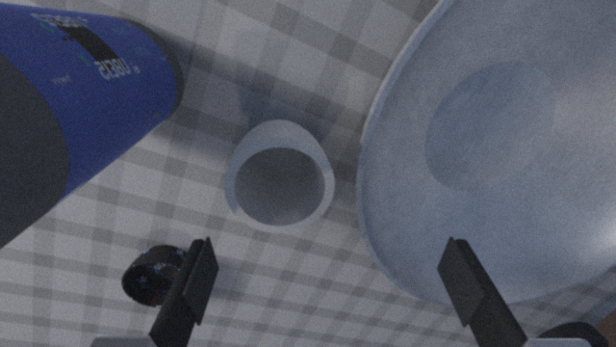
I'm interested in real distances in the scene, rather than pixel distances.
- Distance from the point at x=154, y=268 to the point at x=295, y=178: 14 cm
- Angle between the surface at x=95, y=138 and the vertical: 0 deg
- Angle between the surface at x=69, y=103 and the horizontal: 90 deg
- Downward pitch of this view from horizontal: 62 deg
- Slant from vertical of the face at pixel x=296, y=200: 4 deg
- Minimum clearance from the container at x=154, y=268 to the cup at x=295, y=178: 9 cm
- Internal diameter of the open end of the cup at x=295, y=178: 4 cm
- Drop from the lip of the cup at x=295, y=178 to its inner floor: 5 cm
